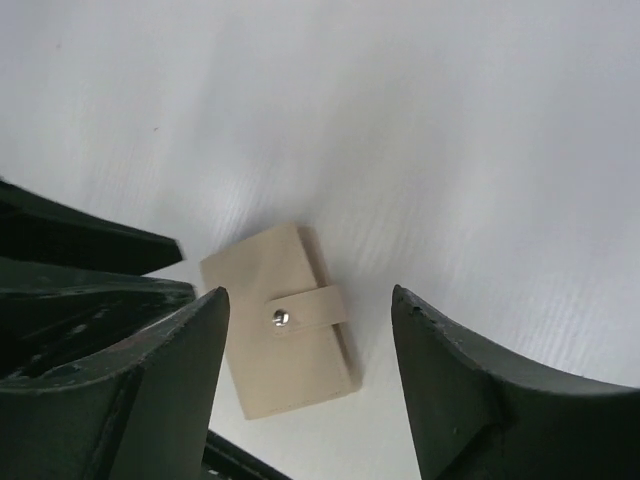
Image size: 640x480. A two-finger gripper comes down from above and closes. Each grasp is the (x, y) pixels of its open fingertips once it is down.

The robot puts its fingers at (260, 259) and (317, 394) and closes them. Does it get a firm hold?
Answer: No

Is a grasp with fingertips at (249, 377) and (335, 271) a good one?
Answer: No

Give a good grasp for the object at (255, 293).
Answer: [[226, 338], [352, 294]]

